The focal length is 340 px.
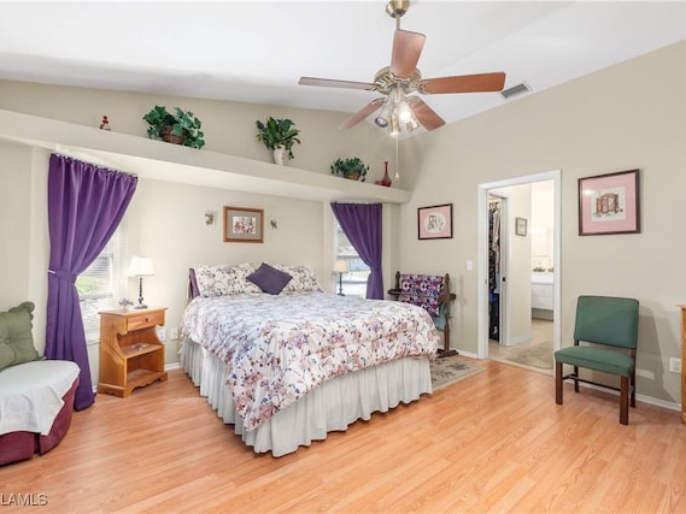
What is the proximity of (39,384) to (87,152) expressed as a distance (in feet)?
5.84

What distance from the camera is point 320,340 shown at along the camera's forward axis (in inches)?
91.5

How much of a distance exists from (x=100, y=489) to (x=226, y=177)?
274 centimetres

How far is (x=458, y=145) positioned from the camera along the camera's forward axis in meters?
4.43

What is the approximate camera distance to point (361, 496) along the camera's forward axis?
1.80 meters

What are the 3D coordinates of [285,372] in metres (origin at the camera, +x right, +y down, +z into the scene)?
(-0.35, 0.71, 2.11)

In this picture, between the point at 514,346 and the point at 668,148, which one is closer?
the point at 668,148

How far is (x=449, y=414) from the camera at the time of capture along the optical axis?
2746mm

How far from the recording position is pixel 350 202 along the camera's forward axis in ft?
16.5

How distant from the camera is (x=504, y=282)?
4.76 meters

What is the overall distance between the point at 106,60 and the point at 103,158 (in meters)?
0.77

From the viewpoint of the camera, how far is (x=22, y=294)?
8.88 ft

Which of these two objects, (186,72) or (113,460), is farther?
(186,72)

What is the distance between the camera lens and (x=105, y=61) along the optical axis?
2.71 meters

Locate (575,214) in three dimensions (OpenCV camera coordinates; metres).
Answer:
(2.36, -0.43, 3.40)

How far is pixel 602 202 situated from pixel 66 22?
4.46m

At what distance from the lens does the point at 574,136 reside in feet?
11.1

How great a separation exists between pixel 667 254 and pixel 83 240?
16.5ft

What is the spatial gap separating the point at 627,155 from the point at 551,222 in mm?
4763

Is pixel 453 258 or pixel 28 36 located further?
pixel 453 258

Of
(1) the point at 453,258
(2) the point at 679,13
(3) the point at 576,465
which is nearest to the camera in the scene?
(3) the point at 576,465

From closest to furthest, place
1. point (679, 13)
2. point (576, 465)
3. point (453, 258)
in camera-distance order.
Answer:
point (576, 465) → point (679, 13) → point (453, 258)

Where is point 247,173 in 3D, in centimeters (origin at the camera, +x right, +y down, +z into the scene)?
(-99, -87, 358)
